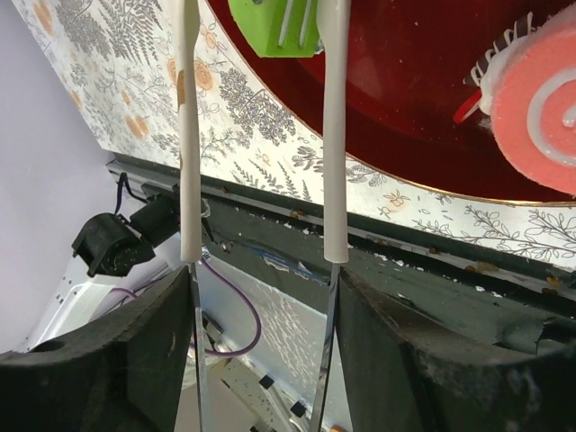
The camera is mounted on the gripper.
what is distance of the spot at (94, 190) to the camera 31.9 in
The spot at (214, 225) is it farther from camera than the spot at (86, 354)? yes
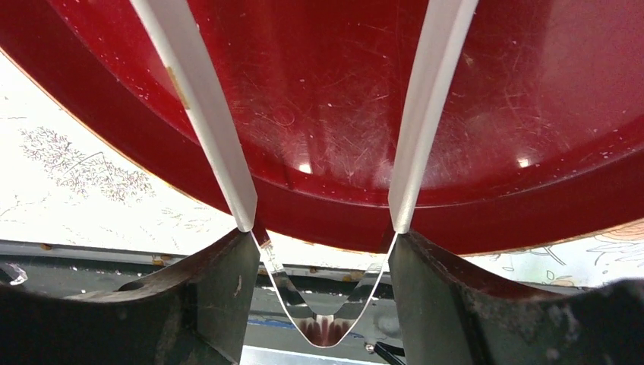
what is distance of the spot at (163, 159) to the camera 6.2 in
